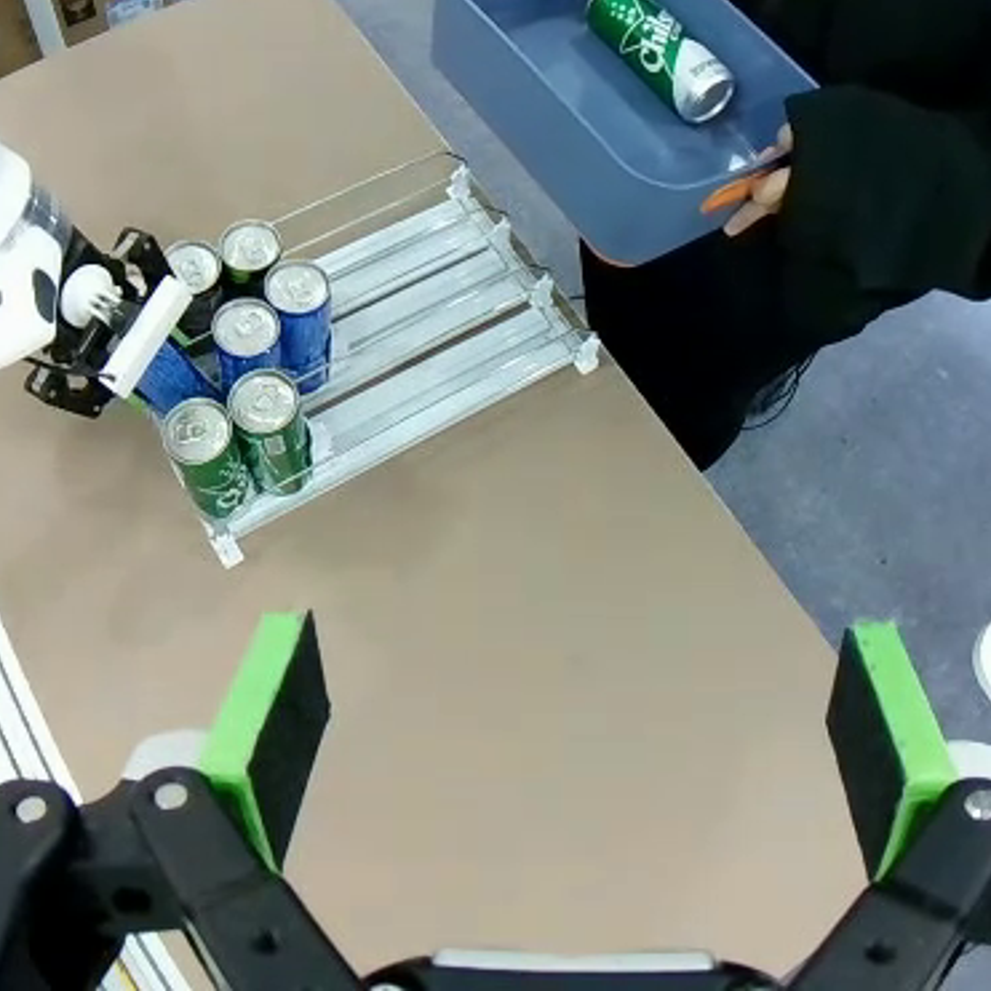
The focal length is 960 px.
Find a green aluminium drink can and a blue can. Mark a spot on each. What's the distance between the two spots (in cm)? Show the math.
Green aluminium drink can: at (690, 81), depth: about 70.1 cm
Blue can: at (247, 324), depth: about 70.1 cm
Gap in the image plane: about 38.2 cm
Depth gap = 70.1 - 70.1 = 0.0 cm
Straight-line distance = sqrt(gap in the image plane^2 + depth gap^2) = sqrt(38.2^2 + 0.0^2) = 38.2 cm
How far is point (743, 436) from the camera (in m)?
1.891
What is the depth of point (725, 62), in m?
0.719
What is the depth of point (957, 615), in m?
1.769
